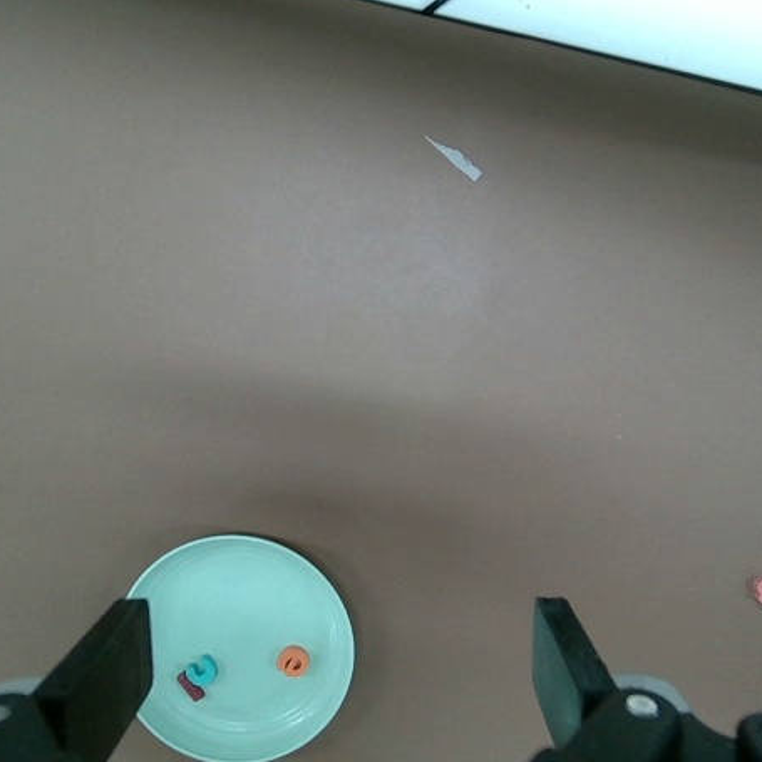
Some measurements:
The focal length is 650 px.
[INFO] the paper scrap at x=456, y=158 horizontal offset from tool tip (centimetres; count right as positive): +7
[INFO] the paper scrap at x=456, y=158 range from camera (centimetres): 53
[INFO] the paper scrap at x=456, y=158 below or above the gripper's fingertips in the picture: above
